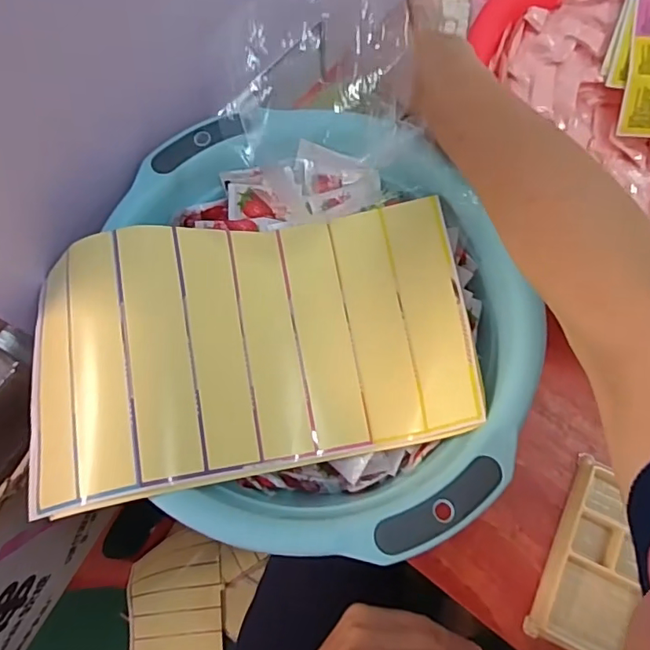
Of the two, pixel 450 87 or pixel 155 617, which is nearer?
pixel 450 87

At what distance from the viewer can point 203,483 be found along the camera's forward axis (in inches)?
12.48

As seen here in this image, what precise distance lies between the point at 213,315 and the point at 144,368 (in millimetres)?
59

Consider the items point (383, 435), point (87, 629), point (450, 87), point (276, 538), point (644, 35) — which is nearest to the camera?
point (276, 538)

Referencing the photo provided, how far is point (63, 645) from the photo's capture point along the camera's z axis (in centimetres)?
84.3

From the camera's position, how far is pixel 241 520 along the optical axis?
0.991ft

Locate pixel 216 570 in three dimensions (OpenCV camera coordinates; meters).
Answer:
(-0.207, 0.465, 0.972)

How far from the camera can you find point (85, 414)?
0.345 meters

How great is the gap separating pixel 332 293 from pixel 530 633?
0.285 metres

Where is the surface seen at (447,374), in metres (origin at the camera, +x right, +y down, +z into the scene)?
(0.083, 0.034, 0.352)

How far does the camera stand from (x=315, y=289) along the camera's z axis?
388 mm

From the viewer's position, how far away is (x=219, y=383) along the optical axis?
34.3cm

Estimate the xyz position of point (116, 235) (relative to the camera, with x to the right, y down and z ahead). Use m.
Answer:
(-0.141, -0.060, 0.348)

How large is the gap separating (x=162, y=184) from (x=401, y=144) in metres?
0.174

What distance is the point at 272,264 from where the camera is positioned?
0.389 m

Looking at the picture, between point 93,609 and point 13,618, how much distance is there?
1.302ft

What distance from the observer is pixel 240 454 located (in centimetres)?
33.4

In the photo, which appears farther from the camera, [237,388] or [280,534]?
[237,388]

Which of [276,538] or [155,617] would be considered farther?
[155,617]

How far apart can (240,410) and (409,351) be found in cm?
12.7

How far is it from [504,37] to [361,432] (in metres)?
0.343

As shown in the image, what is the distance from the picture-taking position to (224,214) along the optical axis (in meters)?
0.412

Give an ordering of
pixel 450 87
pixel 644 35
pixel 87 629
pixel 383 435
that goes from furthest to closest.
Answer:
1. pixel 87 629
2. pixel 644 35
3. pixel 383 435
4. pixel 450 87
